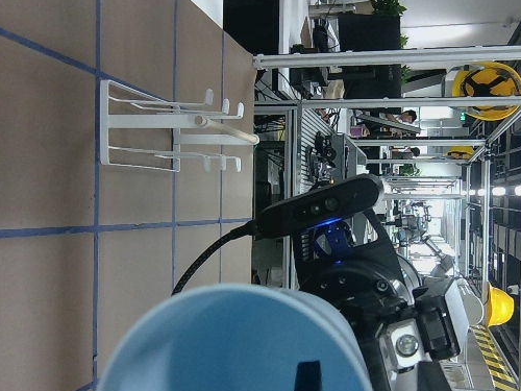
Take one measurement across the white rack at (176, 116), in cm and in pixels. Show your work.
True size ≈ 28.4 cm
Opposite edges: (100, 121), (257, 136)
Size in the image = √((257 - 100)² + (136 - 121)²) = 158 px
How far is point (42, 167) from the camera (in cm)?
63.1
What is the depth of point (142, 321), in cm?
15.9
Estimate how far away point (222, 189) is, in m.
1.217
